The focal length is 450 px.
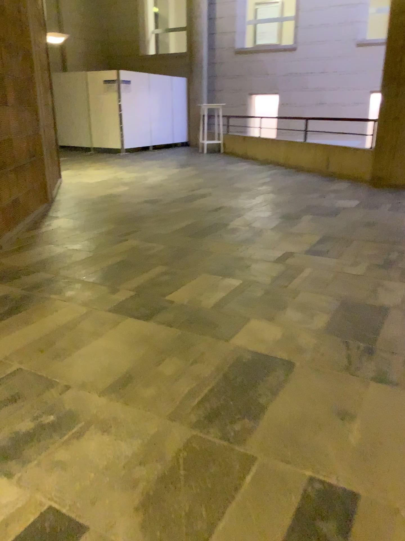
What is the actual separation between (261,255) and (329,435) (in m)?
1.96

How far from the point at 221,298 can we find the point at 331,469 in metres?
1.34

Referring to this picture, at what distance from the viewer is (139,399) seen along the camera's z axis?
1700 mm

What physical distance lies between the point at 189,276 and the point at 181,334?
78cm

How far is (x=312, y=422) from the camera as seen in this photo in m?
1.57

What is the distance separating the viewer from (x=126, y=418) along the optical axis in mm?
1595

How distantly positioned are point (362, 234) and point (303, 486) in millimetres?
2967

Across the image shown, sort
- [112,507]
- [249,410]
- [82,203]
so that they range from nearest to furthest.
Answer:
[112,507]
[249,410]
[82,203]

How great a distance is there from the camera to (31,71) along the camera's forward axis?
13.0ft

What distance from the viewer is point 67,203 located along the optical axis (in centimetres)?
498

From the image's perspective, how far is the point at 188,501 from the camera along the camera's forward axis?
4.13 ft

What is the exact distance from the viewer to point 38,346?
209 cm

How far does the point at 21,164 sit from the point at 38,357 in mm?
2590

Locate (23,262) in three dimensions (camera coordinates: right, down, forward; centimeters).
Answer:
(-129, -2, 325)

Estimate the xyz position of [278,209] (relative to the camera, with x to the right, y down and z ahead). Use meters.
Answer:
(0.83, -0.59, 4.82)

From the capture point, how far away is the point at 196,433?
1520 mm

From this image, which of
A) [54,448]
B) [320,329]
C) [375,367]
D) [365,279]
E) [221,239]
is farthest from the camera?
[221,239]

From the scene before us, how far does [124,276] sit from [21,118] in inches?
80.3

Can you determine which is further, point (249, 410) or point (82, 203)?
point (82, 203)

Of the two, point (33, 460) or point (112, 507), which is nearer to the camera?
point (112, 507)

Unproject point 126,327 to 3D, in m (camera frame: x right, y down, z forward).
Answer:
(-0.38, 0.32, 2.27)

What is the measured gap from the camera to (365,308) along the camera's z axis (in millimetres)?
2463

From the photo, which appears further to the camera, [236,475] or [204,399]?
[204,399]
